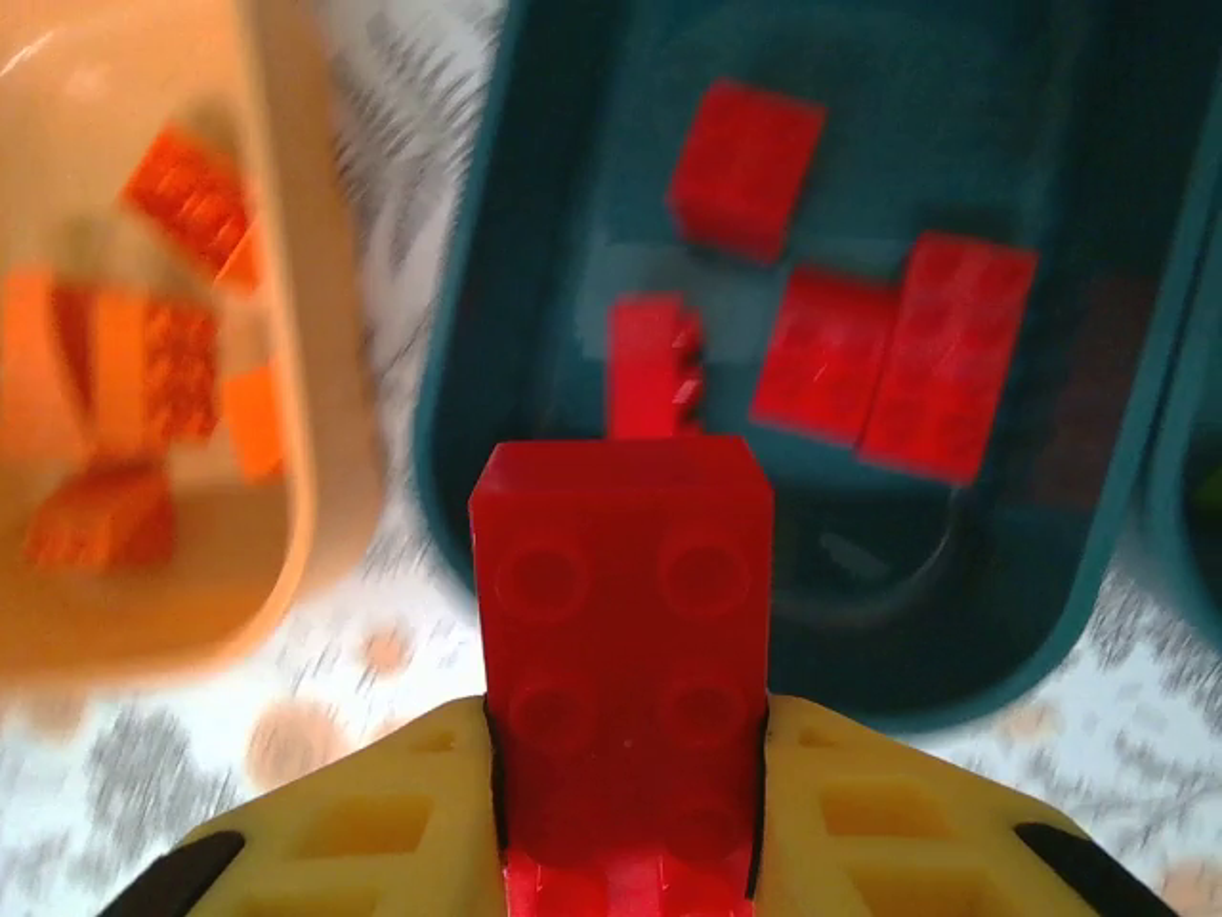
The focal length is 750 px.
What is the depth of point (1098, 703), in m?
0.221
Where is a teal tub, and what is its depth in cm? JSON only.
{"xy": [1041, 125], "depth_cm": 21.8}
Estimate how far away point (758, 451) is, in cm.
23.4
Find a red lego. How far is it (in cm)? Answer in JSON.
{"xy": [749, 151], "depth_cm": 19.6}
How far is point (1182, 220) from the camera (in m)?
0.157
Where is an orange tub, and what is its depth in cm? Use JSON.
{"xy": [96, 71], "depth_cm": 27.3}
